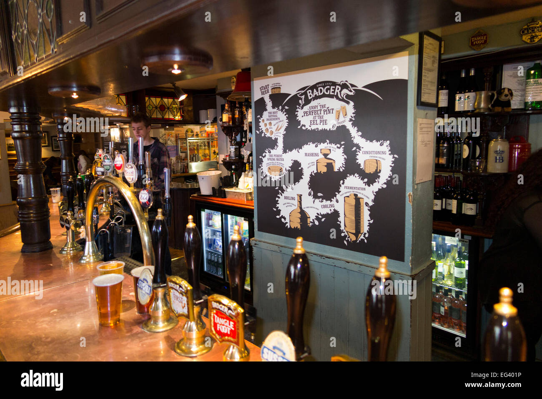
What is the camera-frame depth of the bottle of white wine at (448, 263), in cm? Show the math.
Opposite edges: (449, 245), (448, 285)
True span across the view ≈ 37.4 cm
Apparent span = √((449 − 448)² + (285 − 245)²) = 40 px
Focal length ≈ 350 px
Depth = focal length × true span / apparent span = 350 × 37.4 / 40 = 327.2 cm
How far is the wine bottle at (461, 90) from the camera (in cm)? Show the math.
Opposite edges: (462, 69), (459, 111)
True span across the view ≈ 39.3 cm
Apparent span = √((462 − 459)² + (111 − 69)²) = 42 px
Depth = focal length × true span / apparent span = 350 × 39.3 / 42 = 327.5 cm
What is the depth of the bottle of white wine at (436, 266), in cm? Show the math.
Opposite edges: (434, 241), (435, 280)
True span across the view ≈ 37.4 cm
Apparent span = √((435 − 434)² + (280 − 241)²) = 39 px
Depth = focal length × true span / apparent span = 350 × 37.4 / 39 = 335.6 cm
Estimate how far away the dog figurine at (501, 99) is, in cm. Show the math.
Opposite edges: (504, 87), (504, 111)
True span across the view ≈ 21.1 cm
Apparent span = 111 − 87 = 24 px
Depth = focal length × true span / apparent span = 350 × 21.1 / 24 = 307.7 cm
